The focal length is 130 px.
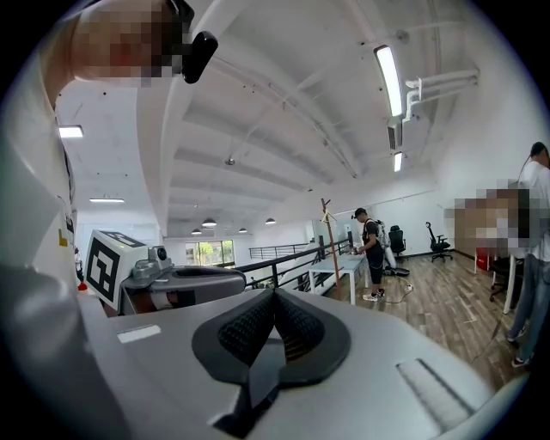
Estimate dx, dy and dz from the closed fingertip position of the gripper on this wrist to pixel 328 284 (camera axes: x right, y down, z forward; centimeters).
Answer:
(133.3, 145.3, 278.4)

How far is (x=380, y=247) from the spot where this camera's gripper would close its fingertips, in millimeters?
2569

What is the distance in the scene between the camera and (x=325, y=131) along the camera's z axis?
7.978ft

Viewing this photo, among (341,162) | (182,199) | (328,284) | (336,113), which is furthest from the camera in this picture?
(182,199)

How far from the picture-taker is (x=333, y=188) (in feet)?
18.298

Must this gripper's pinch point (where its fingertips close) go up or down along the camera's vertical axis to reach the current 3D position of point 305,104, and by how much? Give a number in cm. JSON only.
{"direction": "up", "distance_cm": 213.1}

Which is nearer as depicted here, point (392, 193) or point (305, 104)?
point (305, 104)

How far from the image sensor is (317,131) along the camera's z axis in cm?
243.8

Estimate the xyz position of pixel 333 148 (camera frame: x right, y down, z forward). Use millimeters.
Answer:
(1521, -1946, 2957)

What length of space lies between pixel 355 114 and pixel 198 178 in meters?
4.708

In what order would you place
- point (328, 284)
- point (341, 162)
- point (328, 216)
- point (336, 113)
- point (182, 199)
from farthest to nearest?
1. point (182, 199)
2. point (341, 162)
3. point (328, 284)
4. point (336, 113)
5. point (328, 216)

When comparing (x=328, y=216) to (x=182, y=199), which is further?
(x=182, y=199)

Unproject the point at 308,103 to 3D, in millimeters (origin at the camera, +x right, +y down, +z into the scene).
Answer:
(598, -2085, 1761)

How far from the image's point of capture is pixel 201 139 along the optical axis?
251.5 centimetres

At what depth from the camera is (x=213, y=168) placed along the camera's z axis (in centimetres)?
362.0

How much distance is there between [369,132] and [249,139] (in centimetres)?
294.1

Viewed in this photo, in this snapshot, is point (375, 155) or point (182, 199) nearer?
point (375, 155)

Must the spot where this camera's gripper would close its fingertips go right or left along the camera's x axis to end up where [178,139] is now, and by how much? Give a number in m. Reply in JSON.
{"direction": "left", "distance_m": 2.171}

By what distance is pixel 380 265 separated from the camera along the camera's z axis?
1.849 m

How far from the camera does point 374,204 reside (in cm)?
432.6

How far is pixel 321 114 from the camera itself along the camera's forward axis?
200.6 centimetres

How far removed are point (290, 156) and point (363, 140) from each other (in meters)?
2.069

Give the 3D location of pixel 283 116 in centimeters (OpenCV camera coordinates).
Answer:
(16.8, -211.3, 215.8)

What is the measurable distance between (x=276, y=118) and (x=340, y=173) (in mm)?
3788

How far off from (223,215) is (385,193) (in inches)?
304.68

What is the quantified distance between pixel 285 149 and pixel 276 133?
0.714 metres

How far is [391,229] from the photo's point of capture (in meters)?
3.745
